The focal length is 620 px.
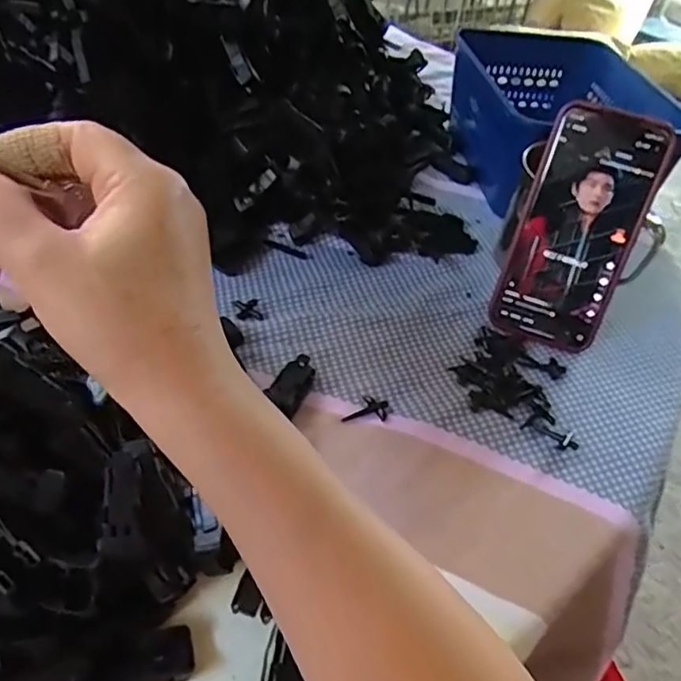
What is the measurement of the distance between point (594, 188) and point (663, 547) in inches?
43.99

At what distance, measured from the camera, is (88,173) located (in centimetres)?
21.1

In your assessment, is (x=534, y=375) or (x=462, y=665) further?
(x=534, y=375)

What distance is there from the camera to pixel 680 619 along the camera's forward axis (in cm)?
114.8

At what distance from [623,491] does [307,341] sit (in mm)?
220

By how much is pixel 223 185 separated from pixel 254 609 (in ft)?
1.075

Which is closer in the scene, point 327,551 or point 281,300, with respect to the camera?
point 327,551

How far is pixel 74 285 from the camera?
7.35 inches

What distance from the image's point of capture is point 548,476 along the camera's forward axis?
1.192 feet

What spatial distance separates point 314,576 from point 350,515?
0.023m

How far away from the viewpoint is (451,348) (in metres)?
0.437

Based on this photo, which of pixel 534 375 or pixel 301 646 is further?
pixel 534 375

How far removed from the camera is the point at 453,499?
34.2 cm

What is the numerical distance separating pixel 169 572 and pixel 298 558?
0.099 meters

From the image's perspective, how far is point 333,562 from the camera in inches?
7.86

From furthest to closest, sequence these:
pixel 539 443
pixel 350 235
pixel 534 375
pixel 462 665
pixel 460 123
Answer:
pixel 460 123 → pixel 350 235 → pixel 534 375 → pixel 539 443 → pixel 462 665

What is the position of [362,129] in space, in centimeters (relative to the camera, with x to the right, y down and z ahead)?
(2.0, -18.7, 55.4)

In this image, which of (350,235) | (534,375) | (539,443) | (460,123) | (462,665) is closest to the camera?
(462,665)

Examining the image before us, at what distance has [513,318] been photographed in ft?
1.500

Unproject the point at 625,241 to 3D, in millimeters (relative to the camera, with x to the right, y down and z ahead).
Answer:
(195, -68, 423)

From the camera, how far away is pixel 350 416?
1.239 feet

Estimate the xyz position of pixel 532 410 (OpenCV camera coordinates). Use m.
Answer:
(0.123, 0.045, 0.395)

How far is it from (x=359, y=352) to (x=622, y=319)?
21.1 cm
